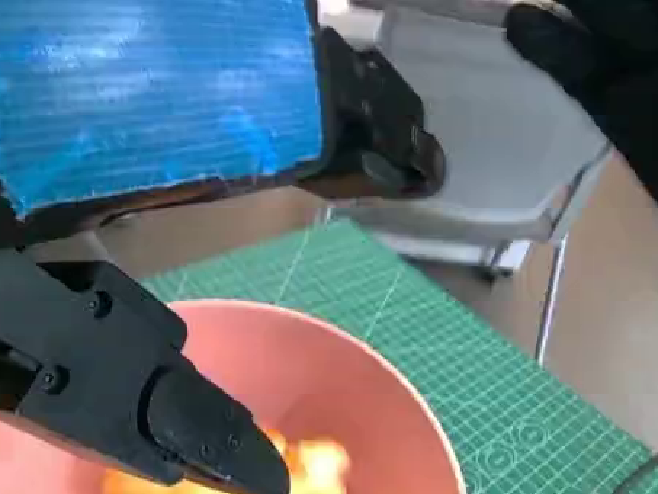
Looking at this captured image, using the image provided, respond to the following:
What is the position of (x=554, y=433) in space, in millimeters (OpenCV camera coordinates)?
(147, 122, 369)

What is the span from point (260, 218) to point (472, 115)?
0.918 meters

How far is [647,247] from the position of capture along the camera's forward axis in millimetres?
2034

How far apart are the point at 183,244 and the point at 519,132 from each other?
3.273 feet

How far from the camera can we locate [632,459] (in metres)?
0.358

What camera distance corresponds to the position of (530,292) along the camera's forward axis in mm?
1749

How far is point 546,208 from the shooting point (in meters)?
1.168

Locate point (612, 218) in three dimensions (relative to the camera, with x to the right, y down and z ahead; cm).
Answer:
(108.3, -10.8, 217.8)

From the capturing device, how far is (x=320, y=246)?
514mm

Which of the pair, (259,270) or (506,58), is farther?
(506,58)

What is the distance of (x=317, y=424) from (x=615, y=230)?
210.0cm

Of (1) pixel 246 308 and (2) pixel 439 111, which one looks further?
(2) pixel 439 111

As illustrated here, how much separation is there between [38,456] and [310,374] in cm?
13.1

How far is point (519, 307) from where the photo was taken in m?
1.682

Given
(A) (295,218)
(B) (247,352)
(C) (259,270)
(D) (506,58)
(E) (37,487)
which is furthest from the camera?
(A) (295,218)

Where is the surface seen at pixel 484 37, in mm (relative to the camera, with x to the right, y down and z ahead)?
(265, -358, 976)

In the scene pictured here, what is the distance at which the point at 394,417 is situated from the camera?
26.6cm

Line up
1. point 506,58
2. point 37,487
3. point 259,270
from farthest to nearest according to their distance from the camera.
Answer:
point 506,58
point 259,270
point 37,487

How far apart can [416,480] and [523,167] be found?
915 mm

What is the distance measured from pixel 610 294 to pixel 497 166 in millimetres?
942

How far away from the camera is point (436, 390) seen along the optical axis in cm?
38.9

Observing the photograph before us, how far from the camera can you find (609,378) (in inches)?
57.48
